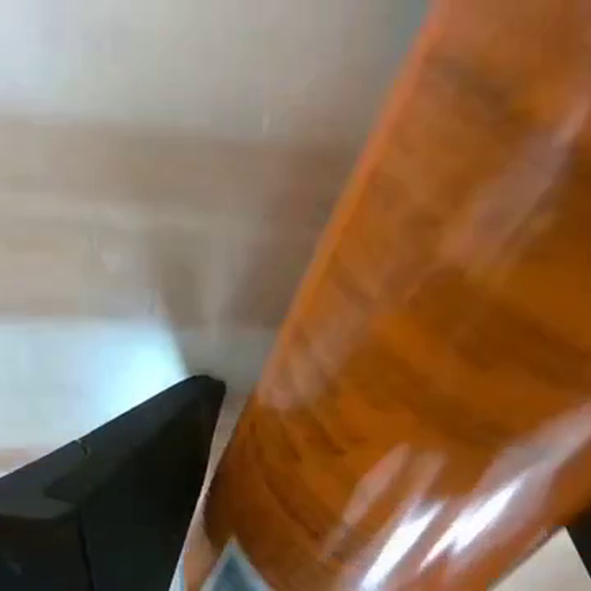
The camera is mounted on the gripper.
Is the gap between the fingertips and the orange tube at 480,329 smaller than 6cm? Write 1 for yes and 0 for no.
1
